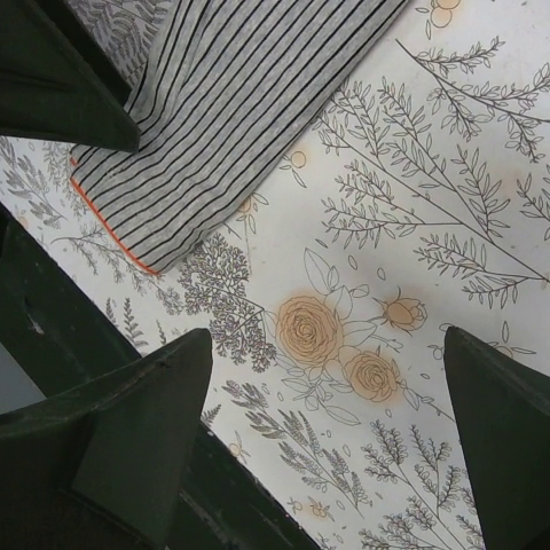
> Find: distance between gripper tips and the striped cloth seen at (241,73). Measure in centimetres. Tell me briefly.
I'd put it at 15.2 cm.
